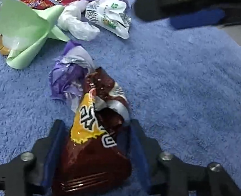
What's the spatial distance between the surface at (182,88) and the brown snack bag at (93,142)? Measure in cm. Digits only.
11.7

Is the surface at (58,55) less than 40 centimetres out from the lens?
Yes

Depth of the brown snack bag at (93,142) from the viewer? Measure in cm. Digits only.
9.2

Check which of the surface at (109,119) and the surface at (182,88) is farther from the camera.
surface at (182,88)

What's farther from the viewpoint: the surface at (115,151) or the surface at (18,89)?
surface at (18,89)

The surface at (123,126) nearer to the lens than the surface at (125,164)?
No

